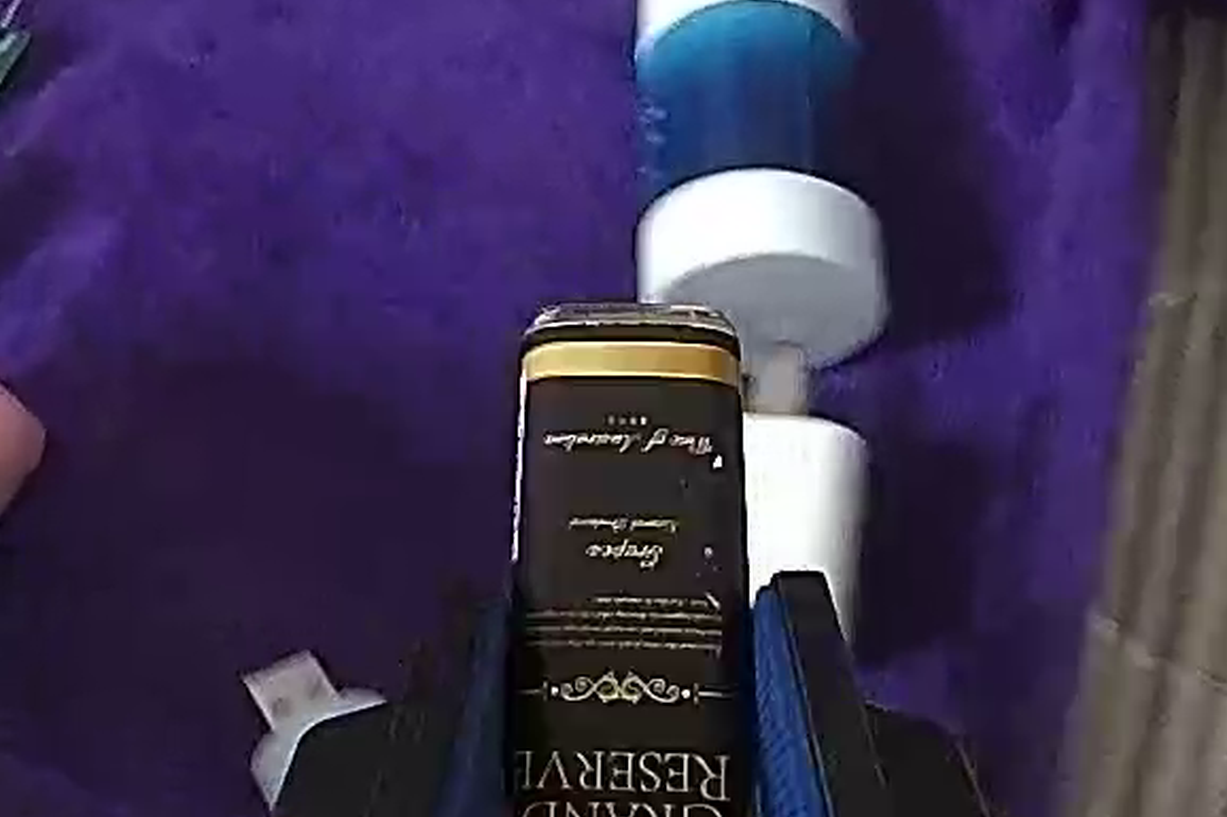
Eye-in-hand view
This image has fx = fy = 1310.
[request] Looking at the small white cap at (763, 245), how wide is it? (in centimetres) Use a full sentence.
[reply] The small white cap at (763, 245) is approximately 3 cm in width.
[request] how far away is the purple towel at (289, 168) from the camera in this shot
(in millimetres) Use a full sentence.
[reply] Measured from the camera, the purple towel at (289, 168) is 252 mm away.
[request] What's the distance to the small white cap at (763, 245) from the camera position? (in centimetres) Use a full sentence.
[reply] The range from the camera to the small white cap at (763, 245) is 18 cm.
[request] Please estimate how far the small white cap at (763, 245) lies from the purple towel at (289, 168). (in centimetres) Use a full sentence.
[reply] The estimated distance from the purple towel at (289, 168) to the small white cap at (763, 245) is 11 cm.
